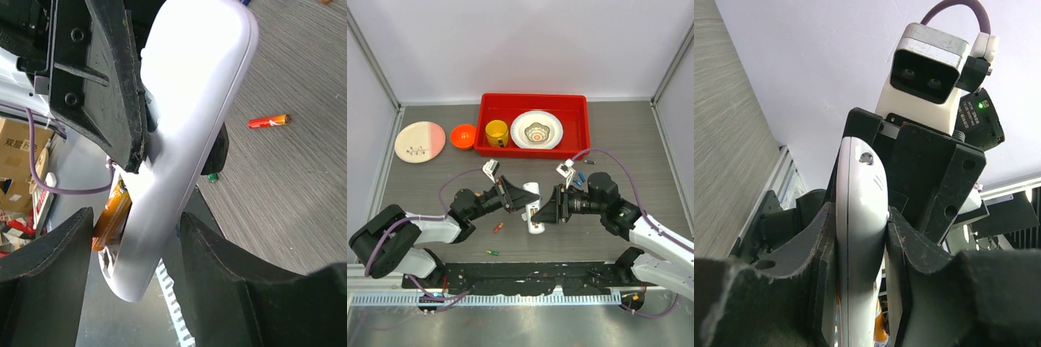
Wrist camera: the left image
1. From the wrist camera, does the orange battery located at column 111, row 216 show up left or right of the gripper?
Should be left.
